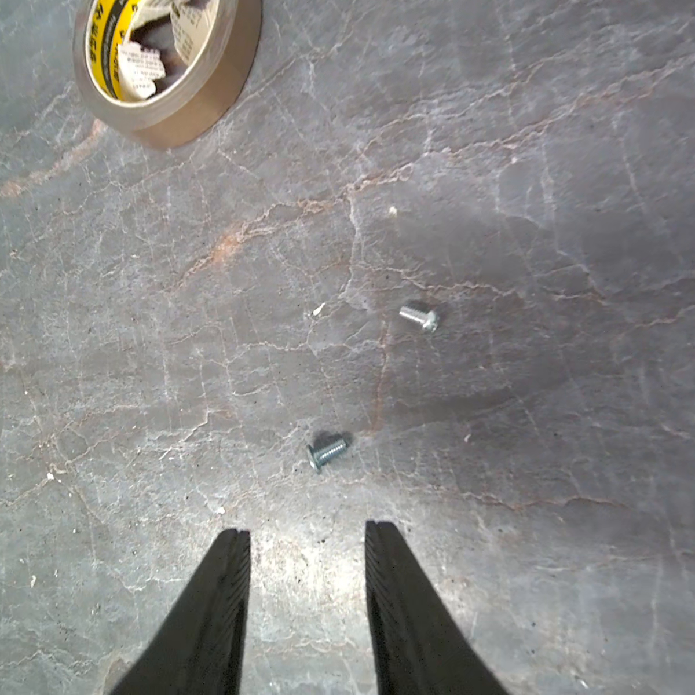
<question>Where's the tape roll relative to the claw, left or right?</question>
<answer>left</answer>
<question>Work out how far left or right the screw at x=321, y=454 is from the claw. (in cm)</question>
<answer>right: 0.5</answer>
<question>Report the distance the screw at x=321, y=454 lies ahead of the fingertips along the gripper's heading. (in cm) Leave out the unit.</question>
<answer>5.7</answer>
